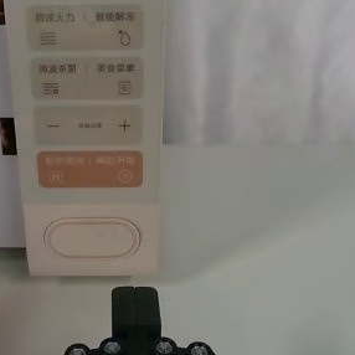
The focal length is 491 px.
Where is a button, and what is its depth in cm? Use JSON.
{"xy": [92, 240], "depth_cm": 29.1}
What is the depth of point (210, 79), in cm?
57.1
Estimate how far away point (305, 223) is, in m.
0.38
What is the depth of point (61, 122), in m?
0.26
